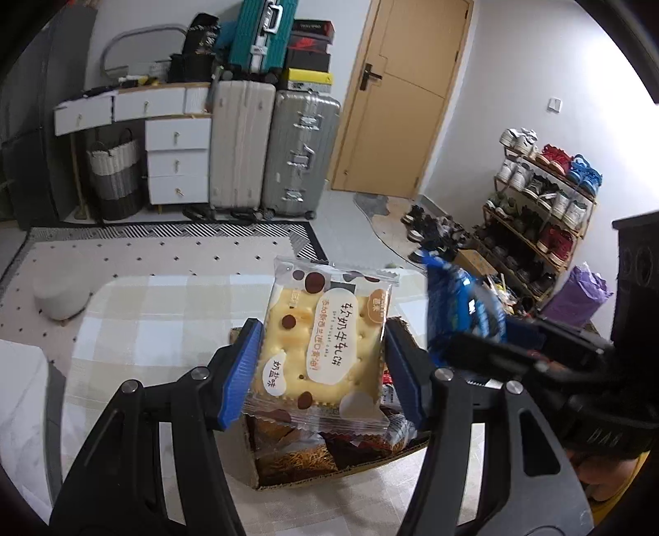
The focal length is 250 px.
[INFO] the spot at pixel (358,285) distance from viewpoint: 0.14 m.
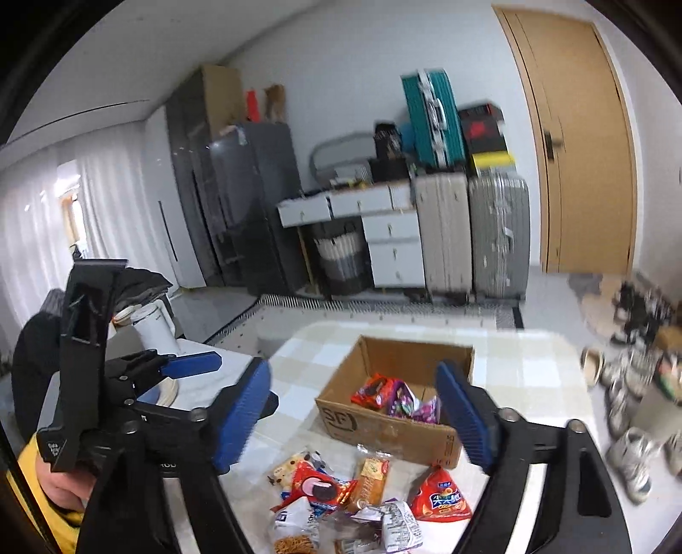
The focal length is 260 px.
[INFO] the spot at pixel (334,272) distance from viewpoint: 1.95 m.
